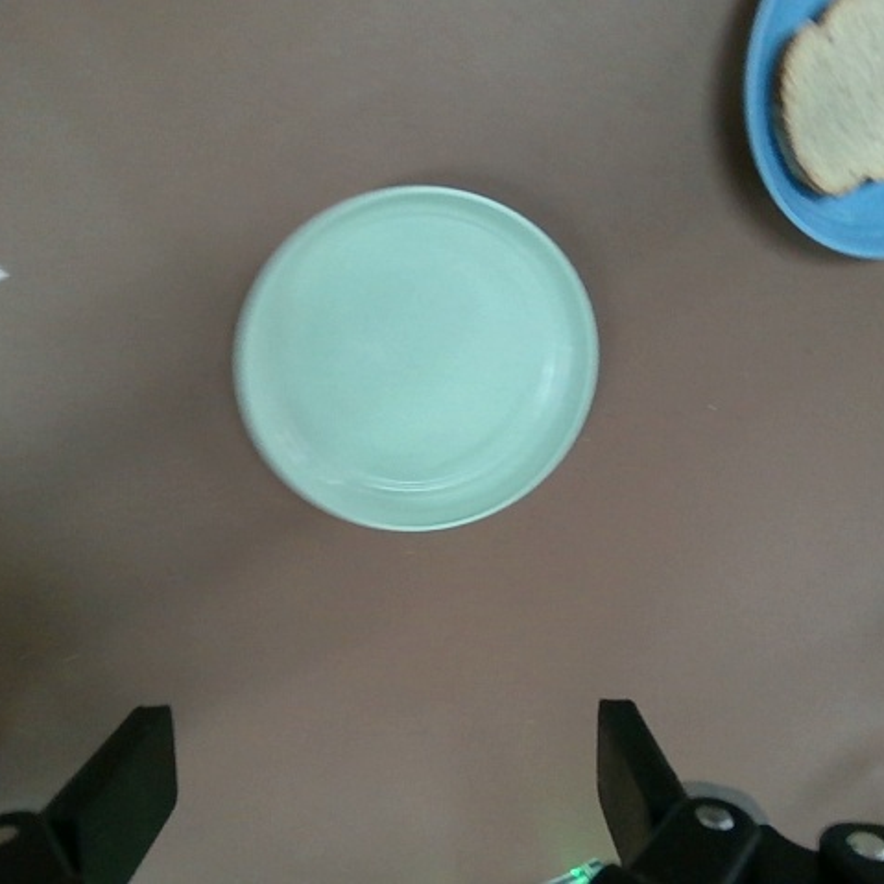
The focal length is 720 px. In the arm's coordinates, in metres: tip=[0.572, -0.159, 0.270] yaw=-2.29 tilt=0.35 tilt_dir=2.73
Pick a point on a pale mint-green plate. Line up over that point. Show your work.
Pale mint-green plate: pixel (418, 358)
Where the gripper would land: (362, 362)
Offset right in the image ≈ 0.032 m
Offset up in the image ≈ 0.000 m
Image right, in the arm's axes = (cos(yaw), sin(yaw)) = (cos(-2.29), sin(-2.29)) = (-0.659, -0.752)
Image up, in the arm's axes = (-sin(yaw), cos(yaw)) = (0.752, -0.659)
Move = offset right × image right + offset up × image up = 0.032 × (-0.659, -0.752) + 0.000 × (0.752, -0.659) = (-0.021, -0.024) m
Target = tip + move = (0.572, -0.159) + (-0.021, -0.024) = (0.551, -0.183) m
Length of the move = √((-0.021)² + (-0.024)²) = 0.032 m
Already lined up (within 0.02 m)? 0.032 ≥ 0.02, so no
